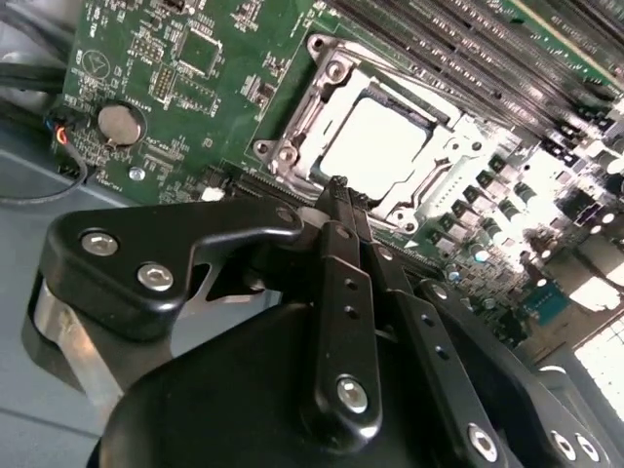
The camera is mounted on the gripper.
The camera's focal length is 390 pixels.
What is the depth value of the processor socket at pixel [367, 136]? about 19 cm
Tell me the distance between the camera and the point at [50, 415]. about 12 cm
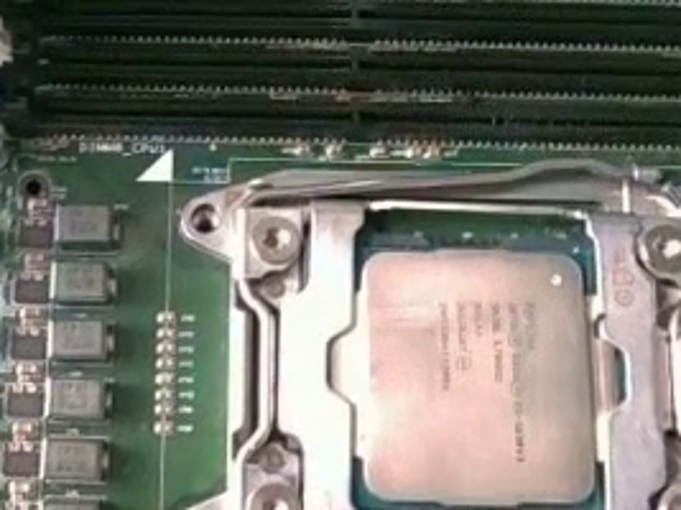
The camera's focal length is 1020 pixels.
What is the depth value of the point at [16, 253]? about 18 cm
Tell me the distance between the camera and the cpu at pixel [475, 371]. about 18 cm
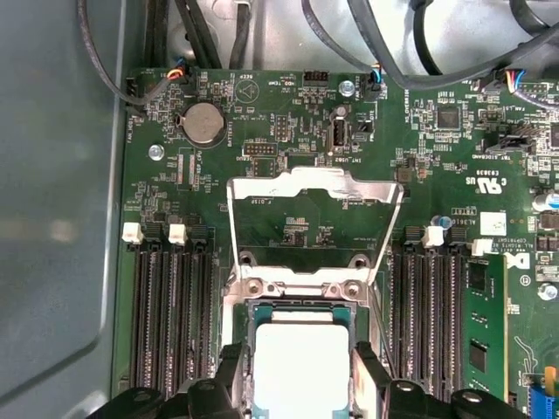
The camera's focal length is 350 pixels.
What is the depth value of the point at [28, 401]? about 11 cm
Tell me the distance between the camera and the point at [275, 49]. about 19 cm
